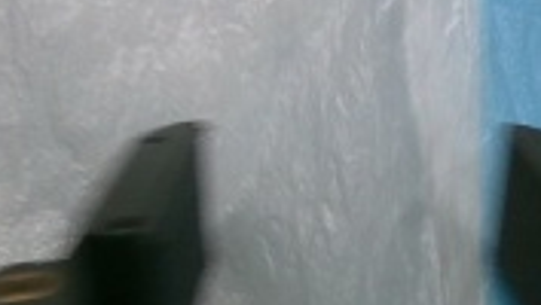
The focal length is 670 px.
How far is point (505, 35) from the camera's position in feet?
0.480

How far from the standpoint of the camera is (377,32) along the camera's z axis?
14.4 cm

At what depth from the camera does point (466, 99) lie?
0.136m

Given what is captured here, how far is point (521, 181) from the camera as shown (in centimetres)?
9.6

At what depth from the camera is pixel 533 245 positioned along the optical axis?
0.092 meters

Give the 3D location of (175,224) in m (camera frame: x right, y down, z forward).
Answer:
(-0.012, 0.010, 0.089)

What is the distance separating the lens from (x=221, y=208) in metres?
0.130

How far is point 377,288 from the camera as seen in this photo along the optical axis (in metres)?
0.118

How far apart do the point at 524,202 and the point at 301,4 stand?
7.3cm

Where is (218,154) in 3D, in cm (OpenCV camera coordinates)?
(-1.0, 0.0, 13.3)

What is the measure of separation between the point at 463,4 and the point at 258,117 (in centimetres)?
5.4

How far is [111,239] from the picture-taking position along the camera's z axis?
7.8 cm

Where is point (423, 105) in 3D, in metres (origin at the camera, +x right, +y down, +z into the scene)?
(0.031, -0.010, 0.135)

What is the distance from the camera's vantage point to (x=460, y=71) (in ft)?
0.458
